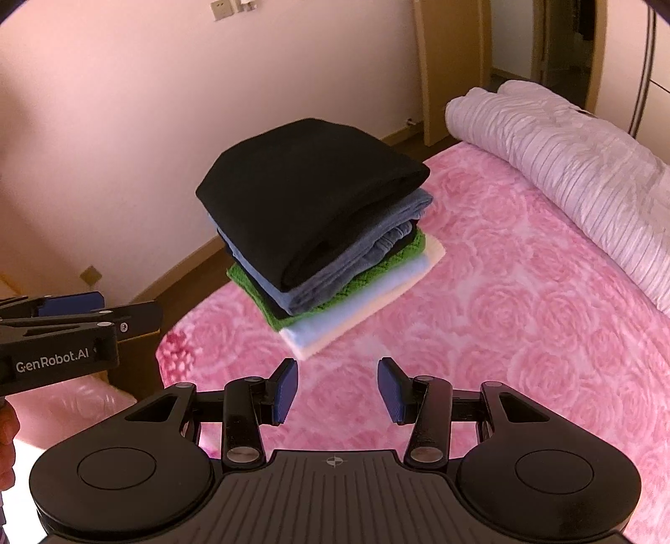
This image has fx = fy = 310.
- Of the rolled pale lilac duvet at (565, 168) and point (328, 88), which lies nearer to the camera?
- The rolled pale lilac duvet at (565, 168).
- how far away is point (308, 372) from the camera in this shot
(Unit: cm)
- 46.9cm.
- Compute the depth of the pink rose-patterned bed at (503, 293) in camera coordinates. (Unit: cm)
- 49.5cm.
